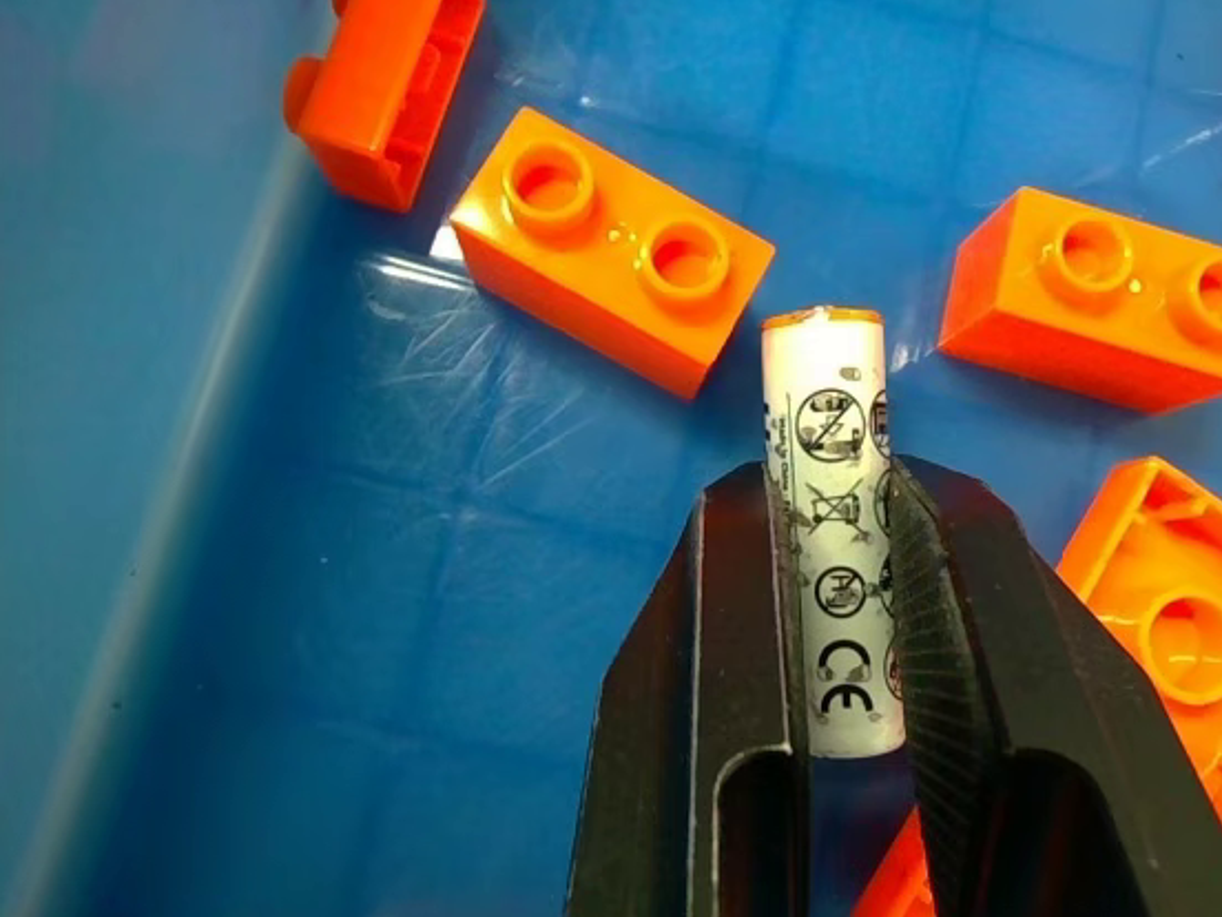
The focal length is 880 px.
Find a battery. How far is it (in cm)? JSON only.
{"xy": [835, 545], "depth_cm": 9.4}
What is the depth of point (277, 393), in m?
0.10
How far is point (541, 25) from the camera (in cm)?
12.1
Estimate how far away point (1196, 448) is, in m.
0.12
